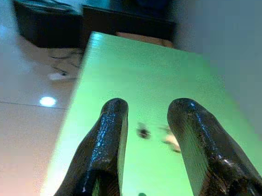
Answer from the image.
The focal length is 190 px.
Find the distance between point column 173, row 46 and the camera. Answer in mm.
999
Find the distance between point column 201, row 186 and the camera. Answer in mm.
67
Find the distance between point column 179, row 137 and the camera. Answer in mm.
94
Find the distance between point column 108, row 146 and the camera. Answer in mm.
63
